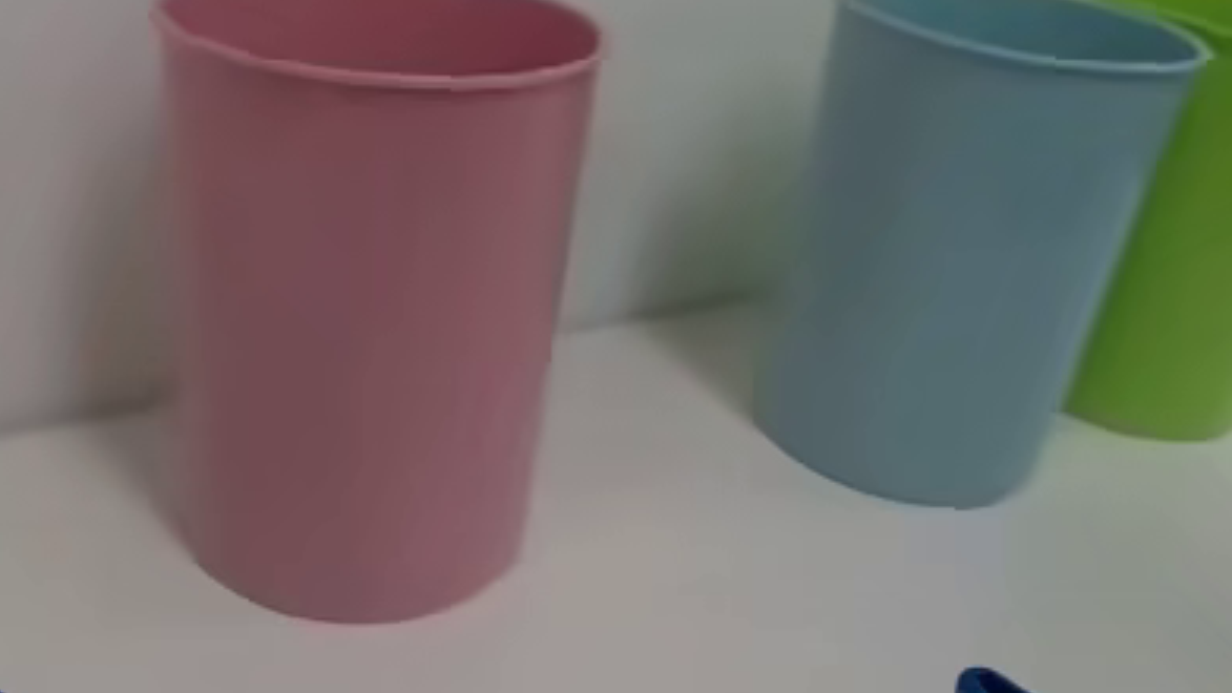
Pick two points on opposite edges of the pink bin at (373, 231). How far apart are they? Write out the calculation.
True size ≈ 13.9 cm
Edge pixels: (178, 292), (556, 292)
Size in the image = 556 - 178 = 378 px
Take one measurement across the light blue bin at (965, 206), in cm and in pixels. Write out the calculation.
True size ≈ 13.7 cm
Edge pixels: (808, 212), (1108, 273)
Size in the image = sqrt((1108 - 808)^2 + (273 - 212)^2) = 306 px
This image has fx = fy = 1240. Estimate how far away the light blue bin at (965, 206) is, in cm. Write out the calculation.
Distance = focal length * true size / size in the image = 1240 * 13.7 / 306 = 55.5 cm
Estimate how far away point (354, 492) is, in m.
0.46
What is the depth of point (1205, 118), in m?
0.60
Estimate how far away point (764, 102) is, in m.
0.71
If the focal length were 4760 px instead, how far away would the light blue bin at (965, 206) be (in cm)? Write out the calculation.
Distance = focal length * true size / size in the image = 4760 * 13.7 / 306 = 213.1 cm
